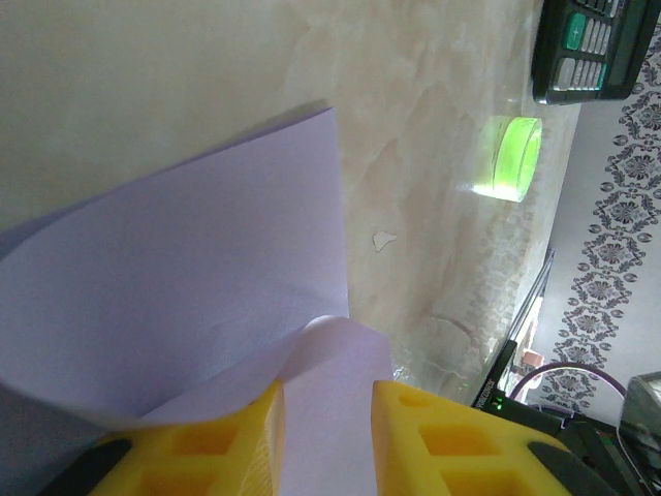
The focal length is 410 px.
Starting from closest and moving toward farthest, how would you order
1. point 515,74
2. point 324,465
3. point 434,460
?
point 434,460, point 324,465, point 515,74

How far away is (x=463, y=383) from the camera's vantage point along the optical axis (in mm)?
299

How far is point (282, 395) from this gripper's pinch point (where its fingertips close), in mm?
10

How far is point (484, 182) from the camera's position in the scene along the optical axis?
0.207m

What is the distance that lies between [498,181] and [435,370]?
0.356 feet

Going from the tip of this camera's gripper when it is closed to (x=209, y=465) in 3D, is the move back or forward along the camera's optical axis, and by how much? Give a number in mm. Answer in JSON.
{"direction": "back", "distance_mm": 35}

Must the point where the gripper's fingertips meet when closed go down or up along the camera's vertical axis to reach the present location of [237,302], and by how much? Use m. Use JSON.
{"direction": "up", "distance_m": 0.024}

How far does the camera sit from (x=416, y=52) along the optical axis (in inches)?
4.55

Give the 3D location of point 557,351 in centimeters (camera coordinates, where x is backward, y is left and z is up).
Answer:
(-65.0, -37.7, -16.2)

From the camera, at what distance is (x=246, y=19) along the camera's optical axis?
6.7cm

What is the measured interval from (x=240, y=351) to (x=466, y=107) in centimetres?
12.9

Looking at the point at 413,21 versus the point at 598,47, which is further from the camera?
the point at 598,47

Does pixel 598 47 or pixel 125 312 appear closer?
pixel 125 312

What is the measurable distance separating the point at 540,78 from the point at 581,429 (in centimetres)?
17.9

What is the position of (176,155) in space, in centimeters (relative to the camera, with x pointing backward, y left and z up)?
(-6.3, 2.3, 1.5)

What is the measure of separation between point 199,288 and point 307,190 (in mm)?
33

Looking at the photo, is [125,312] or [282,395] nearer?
[125,312]

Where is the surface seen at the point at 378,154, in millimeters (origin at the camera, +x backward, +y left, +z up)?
(-114, -15, 27)

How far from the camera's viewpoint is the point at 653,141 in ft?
1.557

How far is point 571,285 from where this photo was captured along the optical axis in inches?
23.47

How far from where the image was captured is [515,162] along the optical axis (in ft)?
0.694

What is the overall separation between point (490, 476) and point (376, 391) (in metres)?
0.030

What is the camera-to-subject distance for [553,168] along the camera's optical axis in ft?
1.282

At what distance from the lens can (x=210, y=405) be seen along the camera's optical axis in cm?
7.6

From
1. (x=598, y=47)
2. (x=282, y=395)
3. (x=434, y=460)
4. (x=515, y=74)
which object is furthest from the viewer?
(x=598, y=47)

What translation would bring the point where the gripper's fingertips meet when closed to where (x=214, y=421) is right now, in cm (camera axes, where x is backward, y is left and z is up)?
(2.2, 2.0, 0.4)

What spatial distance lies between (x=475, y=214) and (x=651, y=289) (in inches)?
19.42
